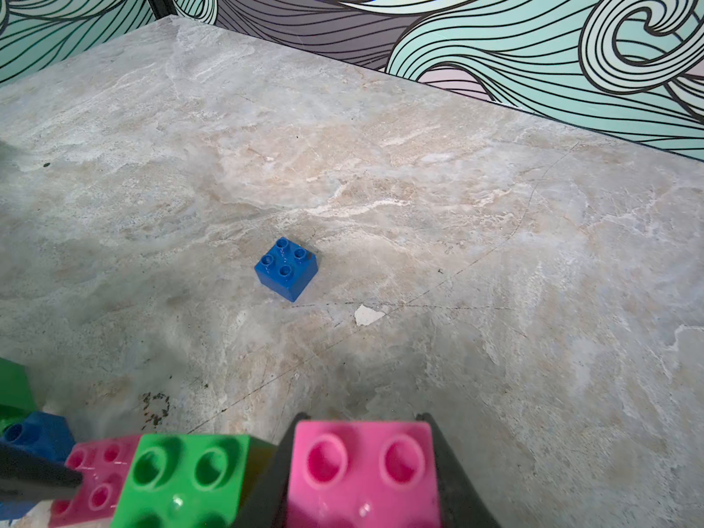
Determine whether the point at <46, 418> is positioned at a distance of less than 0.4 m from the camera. Yes
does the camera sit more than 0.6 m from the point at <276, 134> No
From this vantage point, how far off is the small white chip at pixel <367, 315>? 0.213 m
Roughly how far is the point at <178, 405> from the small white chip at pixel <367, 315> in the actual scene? 0.127 m
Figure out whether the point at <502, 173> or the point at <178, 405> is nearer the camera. The point at <178, 405>
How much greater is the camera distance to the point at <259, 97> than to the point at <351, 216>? 0.112 m
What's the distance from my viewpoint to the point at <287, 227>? 0.258 m
